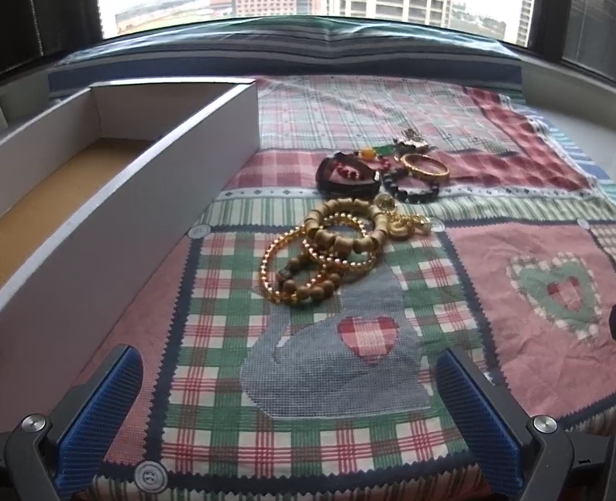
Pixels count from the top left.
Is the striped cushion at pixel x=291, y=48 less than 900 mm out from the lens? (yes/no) Yes.
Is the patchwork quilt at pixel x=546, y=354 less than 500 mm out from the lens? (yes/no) Yes.
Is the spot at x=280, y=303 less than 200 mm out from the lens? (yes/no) No.
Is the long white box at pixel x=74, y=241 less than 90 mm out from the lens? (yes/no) No.
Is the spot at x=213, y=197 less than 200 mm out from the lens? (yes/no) No.
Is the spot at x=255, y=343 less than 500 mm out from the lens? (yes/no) Yes.
